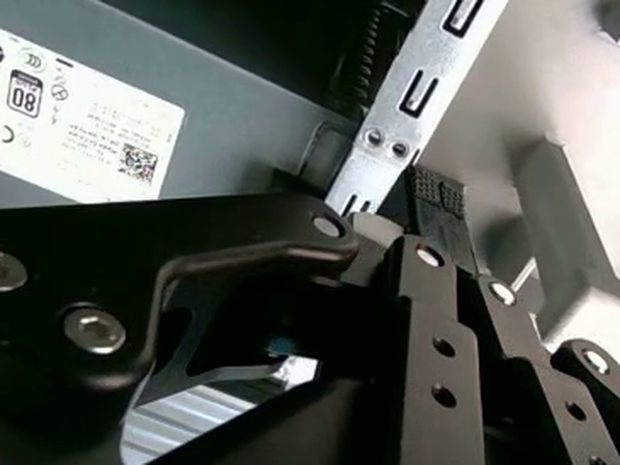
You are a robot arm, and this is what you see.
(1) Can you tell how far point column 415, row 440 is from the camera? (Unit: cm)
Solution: That's 7.5 cm.
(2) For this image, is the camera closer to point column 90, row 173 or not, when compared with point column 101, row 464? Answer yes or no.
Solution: No.
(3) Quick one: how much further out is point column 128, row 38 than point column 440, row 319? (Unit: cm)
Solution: My estimate is 8.3 cm.
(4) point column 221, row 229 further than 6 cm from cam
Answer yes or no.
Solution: Yes.
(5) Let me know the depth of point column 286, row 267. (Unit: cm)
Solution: Point column 286, row 267 sits about 11.2 cm away.
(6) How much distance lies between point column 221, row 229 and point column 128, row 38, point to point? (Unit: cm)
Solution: It's about 10.0 cm.
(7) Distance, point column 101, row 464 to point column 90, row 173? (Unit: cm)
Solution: Just about 14.6 cm.
